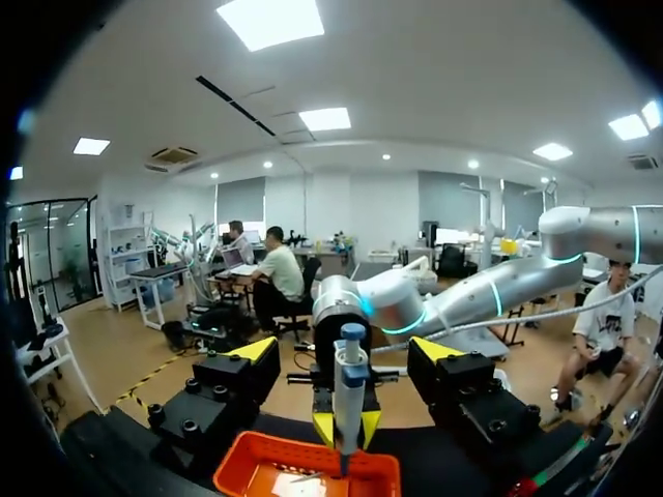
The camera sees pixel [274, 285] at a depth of 2.13 m.
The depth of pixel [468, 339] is 1.87 m.
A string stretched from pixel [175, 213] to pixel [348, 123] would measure 4.41 m.
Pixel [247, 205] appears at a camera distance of 5.25 m.
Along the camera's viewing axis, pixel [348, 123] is 2.53 m out.
